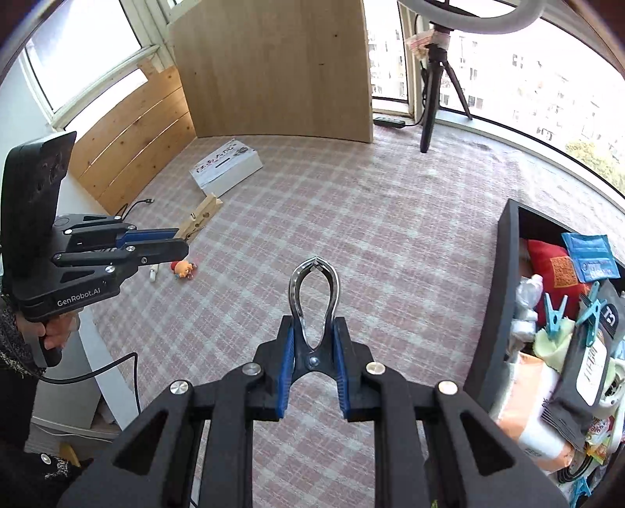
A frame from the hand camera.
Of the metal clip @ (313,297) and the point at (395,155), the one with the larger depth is the point at (395,155).
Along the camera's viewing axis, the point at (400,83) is 15.5 inches out.
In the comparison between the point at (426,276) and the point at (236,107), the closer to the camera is the point at (426,276).
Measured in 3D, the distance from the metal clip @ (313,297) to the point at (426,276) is 5.0 inches.
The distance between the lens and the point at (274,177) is 15.5 inches.
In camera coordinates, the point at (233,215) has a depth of 14.4 inches.
